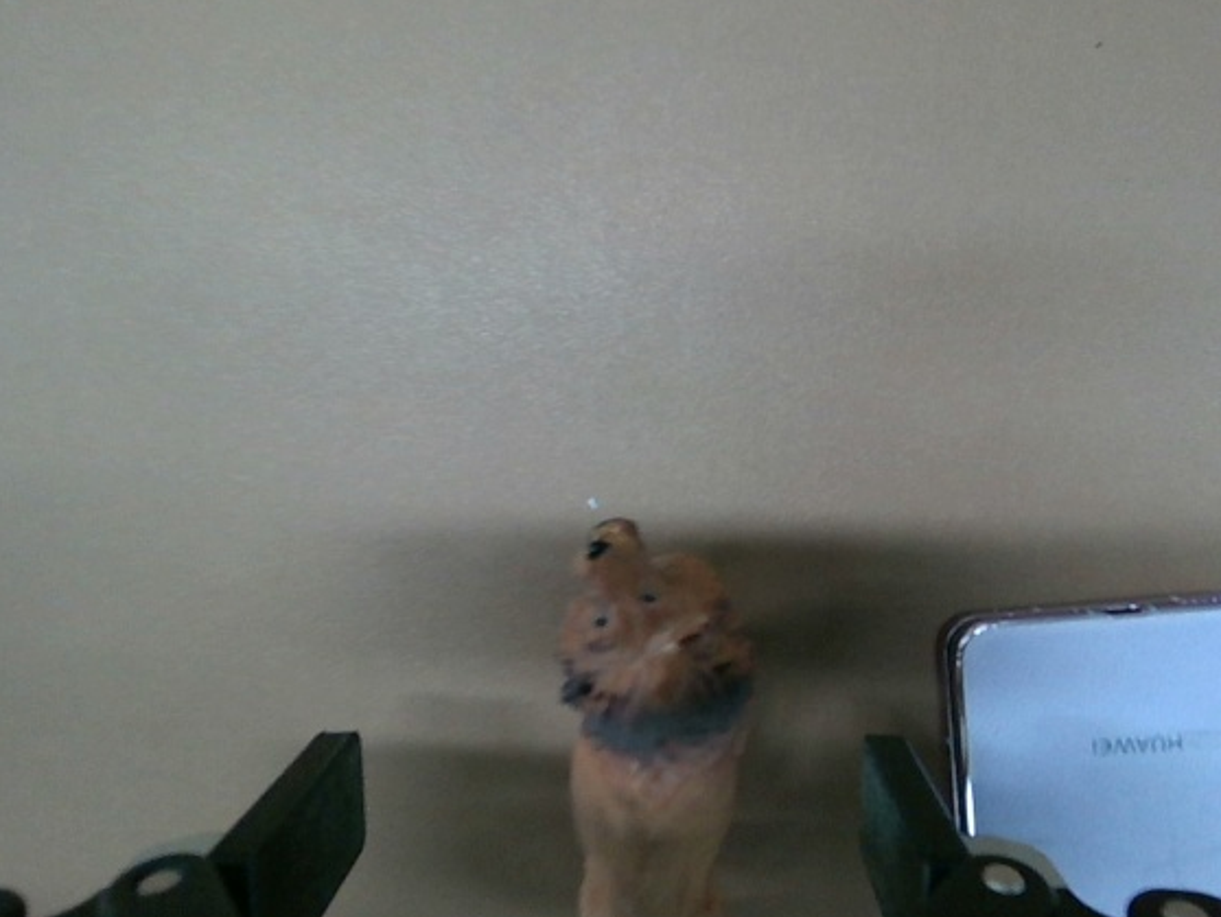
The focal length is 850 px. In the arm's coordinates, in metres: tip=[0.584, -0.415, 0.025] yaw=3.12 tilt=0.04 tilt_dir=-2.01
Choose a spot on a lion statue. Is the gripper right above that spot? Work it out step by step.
Lion statue: pixel (655, 778)
Where the gripper would land: (614, 754)
Gap right in the image ~ 0.008 m
Gap up in the image ~ 0.005 m (measured in the arm's xy plane; from this camera angle, the point appears below the landing spot)
Image right, in the arm's axes = (cos(yaw), sin(yaw)) = (cos(3.12), sin(3.12)) = (-1.000, 0.022)
Image up, in the arm's axes = (-sin(yaw), cos(yaw)) = (-0.022, -1.000)
Move = gap right * image right + gap up * image up = 0.008 * (-1.000, 0.022) + 0.005 * (-0.022, -1.000) = (-0.008, -0.005) m
Target = tip + move = (0.584, -0.415) + (-0.008, -0.005) = (0.576, -0.420) m
Length of the move = sqrt((-0.008)**2 + (-0.005)**2) = 0.009 m
Lined up (within 0.02 m)? 0.009 < 0.02, so yes
